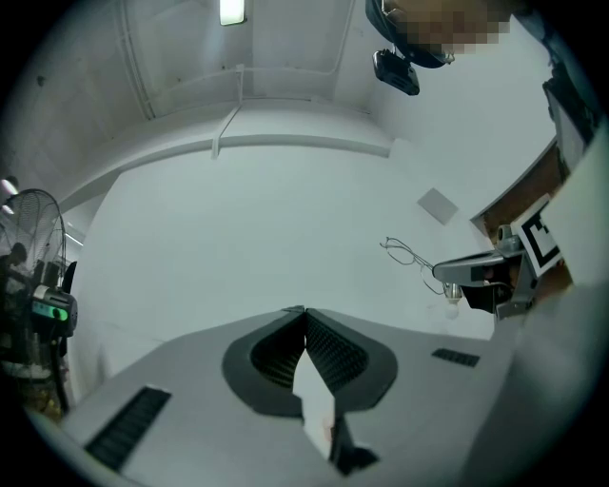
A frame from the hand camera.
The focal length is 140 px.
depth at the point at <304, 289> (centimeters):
45
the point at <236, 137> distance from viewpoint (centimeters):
73
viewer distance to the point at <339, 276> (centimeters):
48
